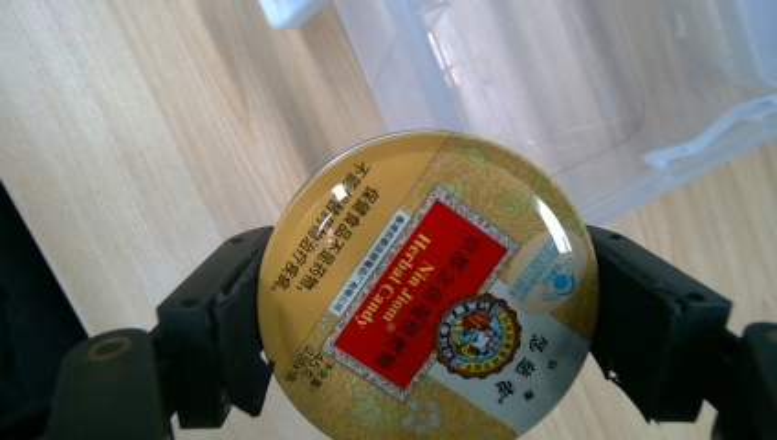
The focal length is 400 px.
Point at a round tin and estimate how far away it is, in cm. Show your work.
Position in the image: (429, 288)
Edge pixels: (261, 285), (596, 285)
Apparent size = 596 − 261 = 335 px
True size ≈ 6.6 cm
Depth = focal length × true size / apparent size = 400 × 6.6 / 335 = 7.9 cm
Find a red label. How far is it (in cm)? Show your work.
Position in the image: (449, 257)
Edge pixels: (369, 368), (472, 225)
Apparent size = √((472 − 369)² + (368 − 225)²) = 176 px
True size ≈ 3.4 cm
Depth = focal length × true size / apparent size = 400 × 3.4 / 176 = 7.7 cm
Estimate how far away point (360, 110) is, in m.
0.234
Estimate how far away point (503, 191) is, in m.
0.075
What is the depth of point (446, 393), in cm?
7.9
